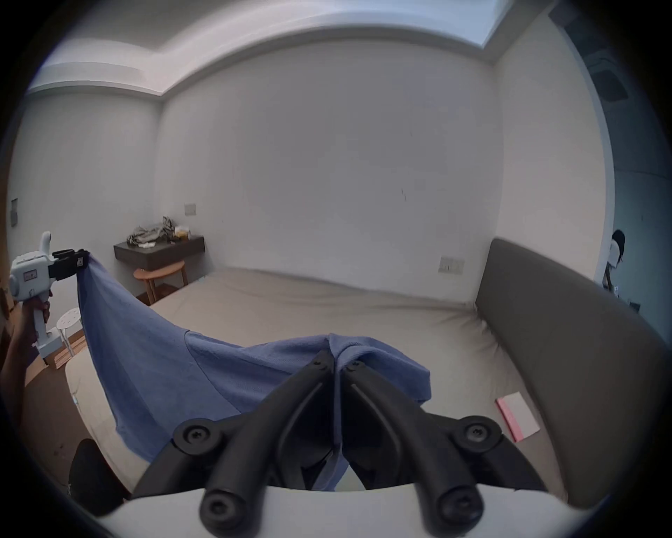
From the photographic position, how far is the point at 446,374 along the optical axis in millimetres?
648

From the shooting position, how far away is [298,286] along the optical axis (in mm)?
1312

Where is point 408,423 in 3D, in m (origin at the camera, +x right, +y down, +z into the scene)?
(0.024, 0.051, 0.050)

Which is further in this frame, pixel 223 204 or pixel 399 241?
pixel 223 204

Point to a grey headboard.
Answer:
(563, 328)

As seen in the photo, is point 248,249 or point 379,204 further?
point 248,249

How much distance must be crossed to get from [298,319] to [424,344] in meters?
0.62

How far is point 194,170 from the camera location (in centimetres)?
135.7

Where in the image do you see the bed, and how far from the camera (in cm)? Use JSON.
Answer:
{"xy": [328, 301], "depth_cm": 116.0}

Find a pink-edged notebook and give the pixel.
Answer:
(518, 415)

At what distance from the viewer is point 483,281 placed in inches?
43.79

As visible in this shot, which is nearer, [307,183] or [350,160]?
[350,160]

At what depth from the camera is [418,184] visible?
108.7 cm

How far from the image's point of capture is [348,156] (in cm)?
112.0

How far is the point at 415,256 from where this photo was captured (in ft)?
4.04

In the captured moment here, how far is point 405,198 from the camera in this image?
1.13 m

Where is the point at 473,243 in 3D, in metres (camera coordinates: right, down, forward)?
(0.914, -0.171, 1.115)

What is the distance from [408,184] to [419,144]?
27.4 centimetres

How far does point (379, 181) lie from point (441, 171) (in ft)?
1.34

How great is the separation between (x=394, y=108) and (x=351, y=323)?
1.31 metres
